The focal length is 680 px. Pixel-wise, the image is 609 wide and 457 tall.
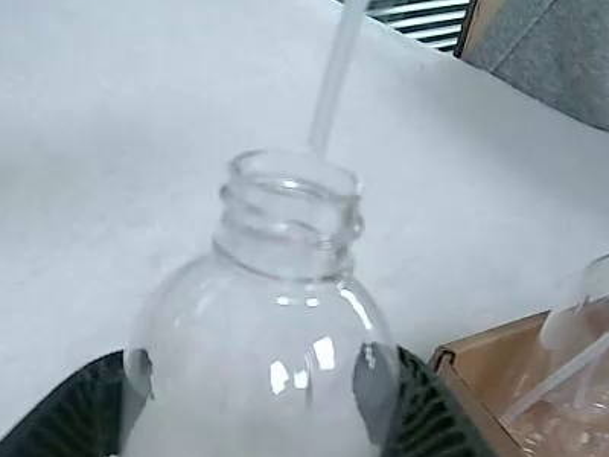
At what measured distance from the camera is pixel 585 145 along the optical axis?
45.8 cm

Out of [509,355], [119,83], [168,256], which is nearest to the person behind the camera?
[509,355]

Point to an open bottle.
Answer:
[258, 299]

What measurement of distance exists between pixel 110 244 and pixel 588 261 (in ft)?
0.77

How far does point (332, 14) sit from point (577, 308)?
1.476 feet

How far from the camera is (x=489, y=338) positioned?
20.3 cm

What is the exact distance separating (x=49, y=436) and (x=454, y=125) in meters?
0.39

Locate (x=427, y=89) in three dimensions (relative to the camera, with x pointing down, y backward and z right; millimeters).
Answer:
(-96, -488, 84)

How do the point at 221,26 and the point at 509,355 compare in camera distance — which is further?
the point at 221,26

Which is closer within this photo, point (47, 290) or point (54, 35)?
point (47, 290)

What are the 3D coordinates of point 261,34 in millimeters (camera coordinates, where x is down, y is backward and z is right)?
(-144, -518, -33)

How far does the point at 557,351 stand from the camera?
0.603ft

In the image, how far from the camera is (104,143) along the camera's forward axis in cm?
35.5

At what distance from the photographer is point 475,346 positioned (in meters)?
0.20

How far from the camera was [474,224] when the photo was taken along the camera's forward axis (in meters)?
0.36

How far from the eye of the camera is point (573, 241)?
1.197 feet

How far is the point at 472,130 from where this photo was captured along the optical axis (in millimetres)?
451

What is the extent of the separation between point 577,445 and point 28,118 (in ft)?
0.99
